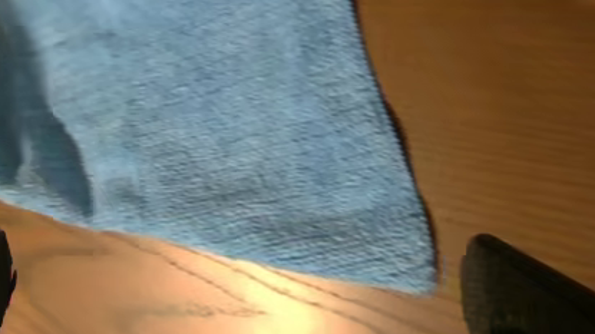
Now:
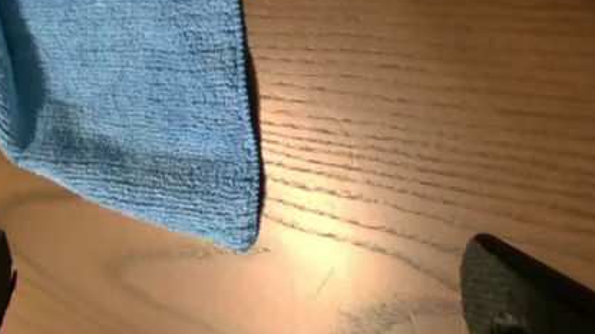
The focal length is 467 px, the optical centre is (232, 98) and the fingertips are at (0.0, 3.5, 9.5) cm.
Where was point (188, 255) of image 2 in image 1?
[193, 313]
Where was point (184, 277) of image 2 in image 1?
[187, 332]
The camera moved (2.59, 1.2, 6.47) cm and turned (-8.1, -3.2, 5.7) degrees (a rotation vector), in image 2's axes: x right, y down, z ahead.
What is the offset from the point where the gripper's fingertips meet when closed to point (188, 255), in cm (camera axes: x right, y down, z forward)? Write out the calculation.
Match in image 1: (193, 313)
Lens distortion: small
Corrected for the turn = (193, 313) rotated by (8.1, 3.2, -5.7) degrees = (238, 239)
Parallax in x = 238 - 188 = 50 px
Pixels from centre = 238 - 232 = 6 px
Depth = (focal length × move right - pixels from centre × move ahead) / parallax = (467 × 2.59 - 6 × 6.47) / 50 = (1209.53 - 38.82) / 50 = 1170.71 / 50 = 23.4 cm
Right of the camera = (x - centre x) × depth / focal length = (188 - 232) × 23.4 / 467 = -2.2 cm
Down from the camera = (y - centre y) × depth / focal length = (255 - 98) × 23.4 / 467 = 7.9 cm
Offset = (right, down, depth) - fingertips = (-2.2, 7.9, 23.4) - (0.0, 3.5, 9.5) = (-2.2, 4.4, 13.9) cm
Between the fingers? no
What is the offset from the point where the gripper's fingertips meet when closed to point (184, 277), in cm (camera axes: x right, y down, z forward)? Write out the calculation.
Match in image 1: (187, 332)
Lens distortion: small
Corrected for the turn = (187, 332) rotated by (8.1, 3.2, -5.7) degrees = (234, 256)
Parallax in x = 234 - 184 = 50 px
Pixels from centre = 234 - 232 = 2 px
Depth = (focal length × move right - pixels from centre × move ahead) / parallax = (467 × 2.59 - 2 × 6.47) / 50 = (1209.53 - 12.94) / 50 = 1196.59 / 50 = 23.9 cm
Right of the camera = (x - centre x) × depth / focal length = (184 - 232) × 23.9 / 467 = -2.5 cm
Down from the camera = (y - centre y) × depth / focal length = (277 - 98) × 23.9 / 467 = 9.2 cm
Offset = (right, down, depth) - fingertips = (-2.5, 9.2, 23.9) - (0.0, 3.5, 9.5) = (-2.5, 5.7, 14.4) cm
Between the fingers? no
